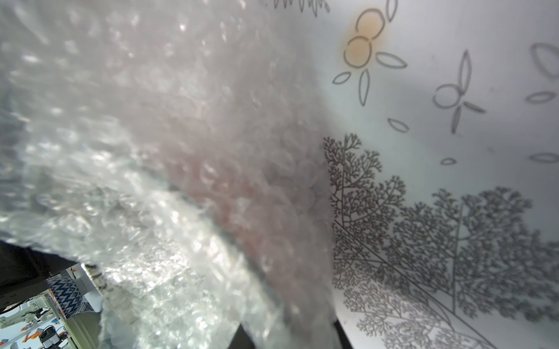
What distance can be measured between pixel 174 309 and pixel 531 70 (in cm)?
16.5

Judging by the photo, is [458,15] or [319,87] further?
[319,87]

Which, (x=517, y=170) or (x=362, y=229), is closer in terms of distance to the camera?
(x=517, y=170)

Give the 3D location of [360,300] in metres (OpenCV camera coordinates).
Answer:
(0.040, 0.059, 0.103)

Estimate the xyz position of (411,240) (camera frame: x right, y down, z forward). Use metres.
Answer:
(0.052, 0.024, 0.081)

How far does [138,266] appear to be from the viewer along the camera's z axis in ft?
0.367

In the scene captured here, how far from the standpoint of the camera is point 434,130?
0.219 feet

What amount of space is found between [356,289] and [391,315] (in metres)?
0.018

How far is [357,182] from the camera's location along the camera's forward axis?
0.283ft

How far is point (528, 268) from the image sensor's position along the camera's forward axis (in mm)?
63

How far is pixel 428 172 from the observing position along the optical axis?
0.071 metres

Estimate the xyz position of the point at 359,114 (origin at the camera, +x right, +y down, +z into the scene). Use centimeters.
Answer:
(3.0, -2.1, 7.8)

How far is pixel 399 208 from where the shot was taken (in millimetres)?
80

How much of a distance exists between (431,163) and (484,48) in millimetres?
32

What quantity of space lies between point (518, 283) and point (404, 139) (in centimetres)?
5.7

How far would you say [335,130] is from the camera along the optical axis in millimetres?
85

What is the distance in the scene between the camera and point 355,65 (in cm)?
7.5

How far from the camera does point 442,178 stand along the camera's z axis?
69 mm
